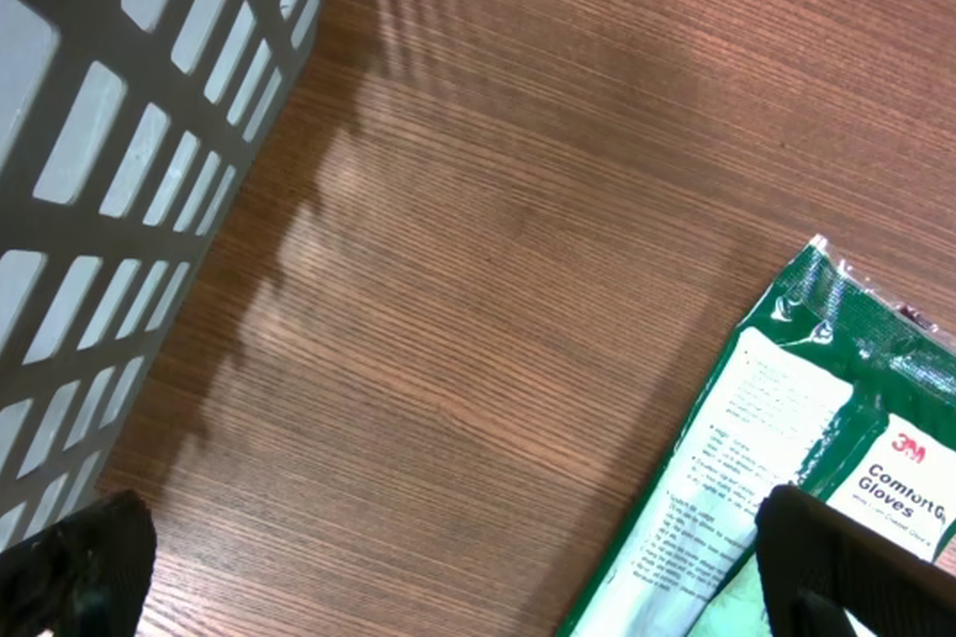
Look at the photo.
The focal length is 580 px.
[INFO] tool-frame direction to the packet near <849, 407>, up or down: down
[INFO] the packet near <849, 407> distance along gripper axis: 133 millimetres
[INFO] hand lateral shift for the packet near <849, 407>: right by 168 millimetres
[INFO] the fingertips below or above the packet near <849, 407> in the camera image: below
